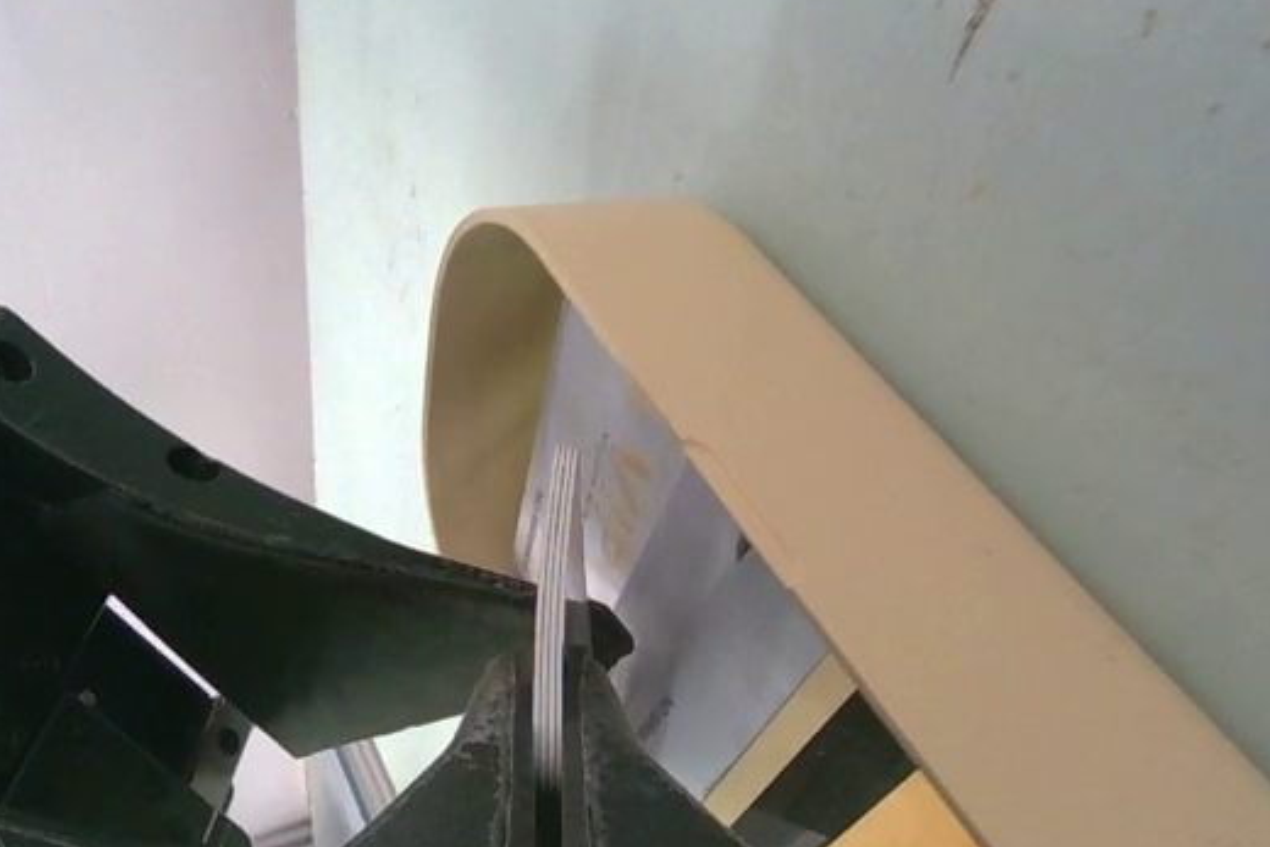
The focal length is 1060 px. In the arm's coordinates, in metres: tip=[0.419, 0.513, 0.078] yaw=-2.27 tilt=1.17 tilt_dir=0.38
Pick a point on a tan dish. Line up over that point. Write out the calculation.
Tan dish: at (1124, 818)
Where the gripper would land: (549, 676)
Gap right in the image ≈ 0.065 m
Gap up in the image ≈ 0.010 m, ignoring height (the point only appears below the landing spot because of the viewpoint)
Image right, in the arm's axes = (cos(yaw), sin(yaw)) = (cos(-2.27), sin(-2.27)) = (-0.644, -0.765)
Image up, in the arm's axes = (-sin(yaw), cos(yaw)) = (0.765, -0.644)
Move = gap right × image right + gap up × image up = 0.065 × (-0.644, -0.765) + 0.010 × (0.765, -0.644) = (-0.034, -0.056) m
Target = tip + move = (0.419, 0.513) + (-0.034, -0.056) = (0.385, 0.457) m
Distance to move = √((-0.034)² + (-0.056)²) = 0.066 m
Lined up before moving (within 0.02 m)? 0.066 ≥ 0.02, so no
